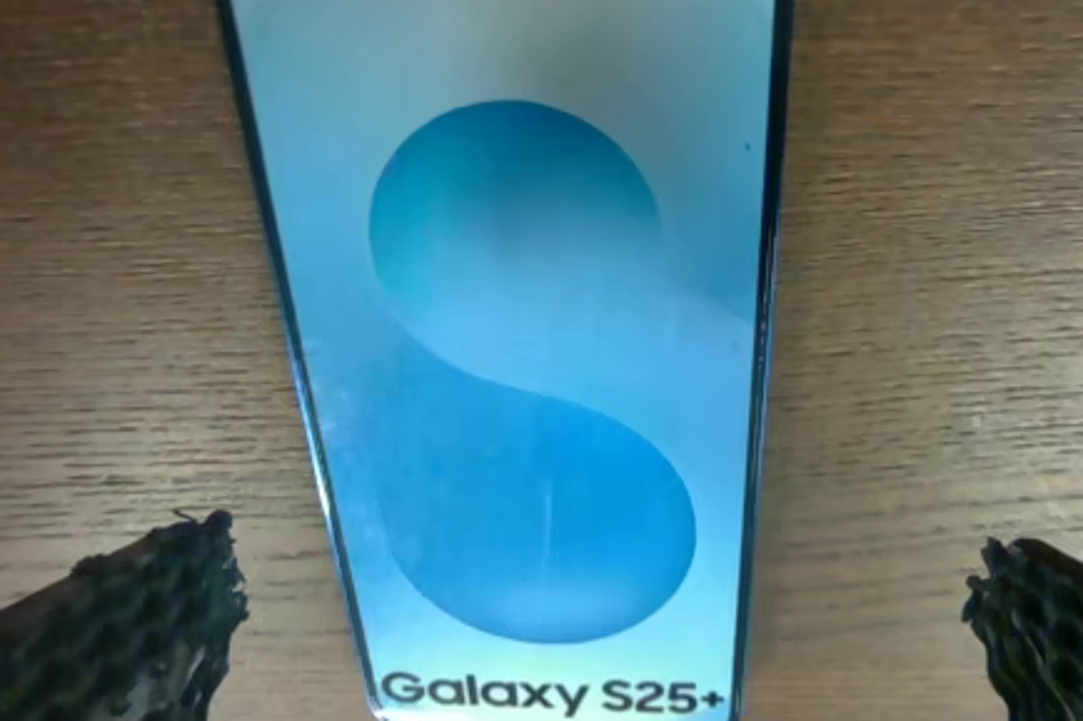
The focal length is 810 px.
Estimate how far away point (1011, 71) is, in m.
0.12
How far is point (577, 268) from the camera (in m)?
0.12
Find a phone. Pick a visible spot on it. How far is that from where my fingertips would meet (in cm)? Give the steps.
Where the fingertips would meet: at (614, 575), depth ≈ 9.5 cm
Phone: at (507, 36), depth ≈ 10.7 cm
Ahead = object depth − fingertip depth = 10.7 − 9.5 = 1.2 cm
Right of the fingertips ≈ -1.4 cm
Down from the fingertips ≈ -6.7 cm
Distance = √(ahead² + right² + down²) = √(1.2² + (-1.4)² + (-6.7)²) = 6.9 cm
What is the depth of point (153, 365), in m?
0.14
